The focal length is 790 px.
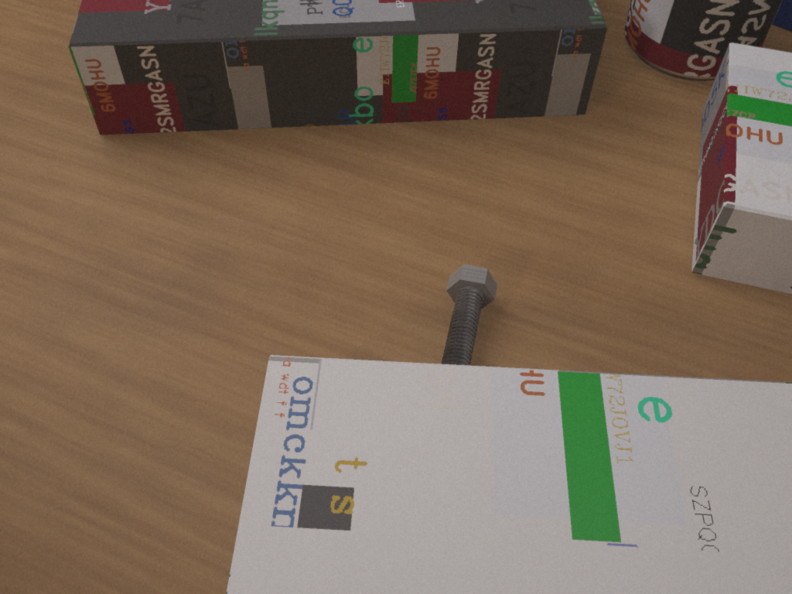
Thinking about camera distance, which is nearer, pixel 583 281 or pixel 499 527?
pixel 499 527

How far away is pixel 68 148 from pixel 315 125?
8.7 cm

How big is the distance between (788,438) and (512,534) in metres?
0.069

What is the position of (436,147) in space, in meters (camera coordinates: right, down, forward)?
(0.014, -0.053, 0.282)

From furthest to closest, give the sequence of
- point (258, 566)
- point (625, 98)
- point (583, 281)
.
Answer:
point (625, 98) > point (583, 281) > point (258, 566)

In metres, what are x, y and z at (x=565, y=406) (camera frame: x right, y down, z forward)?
(0.039, 0.025, 0.184)

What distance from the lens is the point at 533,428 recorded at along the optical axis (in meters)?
0.180

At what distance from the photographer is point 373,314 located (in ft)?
0.773

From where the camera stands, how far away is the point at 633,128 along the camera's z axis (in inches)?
11.41

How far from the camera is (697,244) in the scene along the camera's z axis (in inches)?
9.77

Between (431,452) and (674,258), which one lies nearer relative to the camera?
(431,452)

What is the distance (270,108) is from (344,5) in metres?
0.043

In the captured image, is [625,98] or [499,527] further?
[625,98]

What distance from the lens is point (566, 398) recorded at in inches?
7.29

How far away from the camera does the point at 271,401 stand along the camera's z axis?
0.602 feet

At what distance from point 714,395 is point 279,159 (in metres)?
0.163

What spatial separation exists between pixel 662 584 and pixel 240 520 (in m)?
0.087

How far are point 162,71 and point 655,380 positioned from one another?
0.607 feet

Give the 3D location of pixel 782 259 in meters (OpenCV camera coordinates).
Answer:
(0.114, -0.011, 0.232)

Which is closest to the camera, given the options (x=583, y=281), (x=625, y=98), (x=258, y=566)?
(x=258, y=566)

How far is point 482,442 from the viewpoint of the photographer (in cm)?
17.8

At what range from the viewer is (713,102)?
277mm

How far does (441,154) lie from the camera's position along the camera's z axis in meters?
0.280
